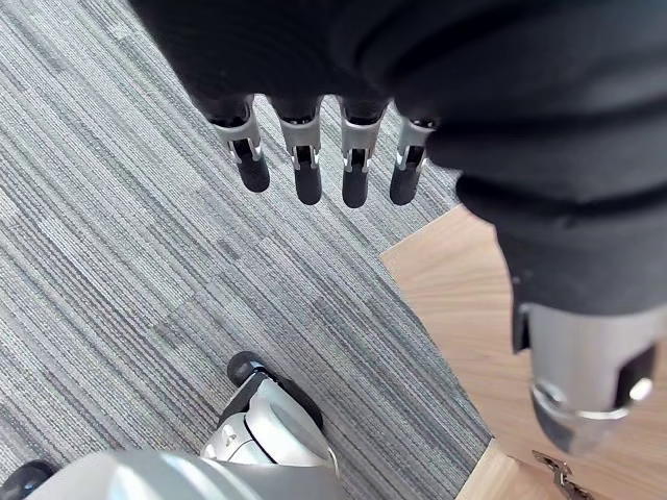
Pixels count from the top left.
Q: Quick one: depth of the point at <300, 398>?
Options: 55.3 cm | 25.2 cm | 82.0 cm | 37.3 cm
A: 55.3 cm
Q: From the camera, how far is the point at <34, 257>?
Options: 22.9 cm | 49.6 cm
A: 49.6 cm
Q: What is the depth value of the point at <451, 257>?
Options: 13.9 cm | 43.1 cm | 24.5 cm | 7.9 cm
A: 43.1 cm
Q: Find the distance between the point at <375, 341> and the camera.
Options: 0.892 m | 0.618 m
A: 0.618 m
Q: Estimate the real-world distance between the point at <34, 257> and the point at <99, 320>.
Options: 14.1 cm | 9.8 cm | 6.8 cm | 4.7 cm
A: 14.1 cm
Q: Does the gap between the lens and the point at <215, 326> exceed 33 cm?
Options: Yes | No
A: Yes
